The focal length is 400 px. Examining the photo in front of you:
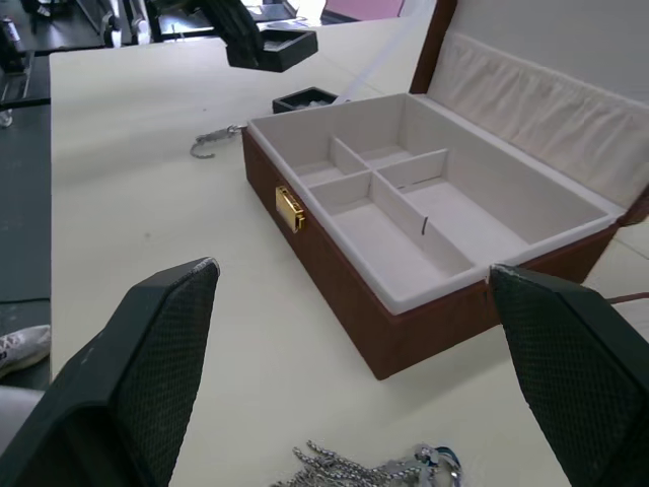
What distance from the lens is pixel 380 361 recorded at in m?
0.205

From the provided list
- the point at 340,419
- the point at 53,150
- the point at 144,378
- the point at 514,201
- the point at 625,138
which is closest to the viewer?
the point at 144,378

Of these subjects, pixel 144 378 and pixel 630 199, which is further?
pixel 630 199

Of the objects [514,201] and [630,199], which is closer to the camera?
[630,199]

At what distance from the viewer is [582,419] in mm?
68

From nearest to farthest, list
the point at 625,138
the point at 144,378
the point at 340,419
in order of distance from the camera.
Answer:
1. the point at 144,378
2. the point at 340,419
3. the point at 625,138

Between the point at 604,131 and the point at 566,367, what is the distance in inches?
9.85

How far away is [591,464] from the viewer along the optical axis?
6.6cm

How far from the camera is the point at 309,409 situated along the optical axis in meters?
0.202

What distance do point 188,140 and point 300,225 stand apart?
236 millimetres

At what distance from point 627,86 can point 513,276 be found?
23.7 cm

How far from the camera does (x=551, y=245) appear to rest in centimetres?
21.7

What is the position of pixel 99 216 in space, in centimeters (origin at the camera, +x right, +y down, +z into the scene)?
(-18.2, -2.0, 32.1)

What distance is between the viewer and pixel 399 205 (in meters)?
0.298

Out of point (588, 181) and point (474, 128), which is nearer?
point (588, 181)

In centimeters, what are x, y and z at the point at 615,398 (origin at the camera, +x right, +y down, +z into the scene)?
(4.6, 2.4, 6.1)

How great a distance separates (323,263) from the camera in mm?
237

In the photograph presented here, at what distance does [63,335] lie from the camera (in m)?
0.233

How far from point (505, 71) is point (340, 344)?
9.96 inches

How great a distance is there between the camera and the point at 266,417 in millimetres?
198

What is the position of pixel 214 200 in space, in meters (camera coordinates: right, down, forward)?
(-0.093, -0.035, 0.339)

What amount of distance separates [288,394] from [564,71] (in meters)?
0.283
